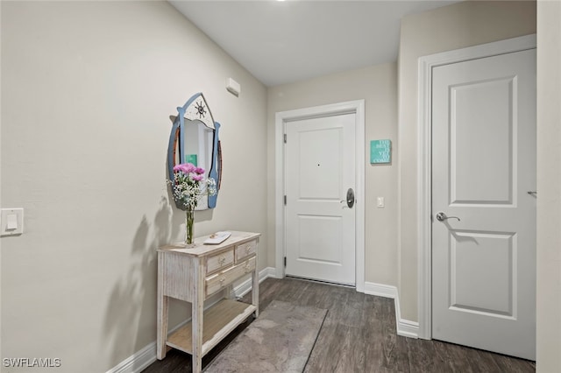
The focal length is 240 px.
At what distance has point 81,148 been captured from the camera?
1.28m

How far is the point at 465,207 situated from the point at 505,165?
14.8 inches

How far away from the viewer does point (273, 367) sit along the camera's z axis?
157cm

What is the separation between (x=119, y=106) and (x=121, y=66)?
242mm

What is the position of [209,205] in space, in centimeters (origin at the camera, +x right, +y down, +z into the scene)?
(-63, 17, 215)

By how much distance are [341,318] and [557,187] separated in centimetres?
197

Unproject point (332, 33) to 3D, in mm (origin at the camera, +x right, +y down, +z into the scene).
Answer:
(465, -1364, 2166)

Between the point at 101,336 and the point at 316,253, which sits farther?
the point at 316,253

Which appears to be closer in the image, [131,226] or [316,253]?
[131,226]

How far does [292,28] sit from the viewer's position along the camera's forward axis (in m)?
2.09

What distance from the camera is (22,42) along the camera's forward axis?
3.52ft

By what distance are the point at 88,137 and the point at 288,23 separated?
1716 millimetres

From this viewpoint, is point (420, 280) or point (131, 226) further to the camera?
point (420, 280)

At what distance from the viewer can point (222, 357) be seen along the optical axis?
1.66 meters

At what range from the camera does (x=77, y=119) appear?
1259 millimetres

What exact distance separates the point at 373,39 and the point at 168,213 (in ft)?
7.71

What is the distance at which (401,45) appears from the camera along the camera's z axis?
2.01m

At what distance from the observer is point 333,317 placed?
86.7 inches

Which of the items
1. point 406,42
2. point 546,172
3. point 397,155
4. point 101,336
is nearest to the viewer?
point 546,172

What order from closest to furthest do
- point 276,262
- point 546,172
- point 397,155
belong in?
point 546,172, point 397,155, point 276,262

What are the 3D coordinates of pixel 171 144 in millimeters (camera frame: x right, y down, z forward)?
(-800, -305, 1780)

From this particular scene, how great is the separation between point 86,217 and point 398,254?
8.23 ft

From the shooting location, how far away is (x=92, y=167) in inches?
52.1
